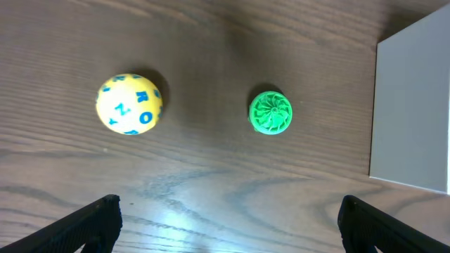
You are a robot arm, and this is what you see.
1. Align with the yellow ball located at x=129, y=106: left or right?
left
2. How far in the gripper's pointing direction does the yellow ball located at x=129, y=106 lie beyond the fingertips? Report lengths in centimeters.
13.5 cm
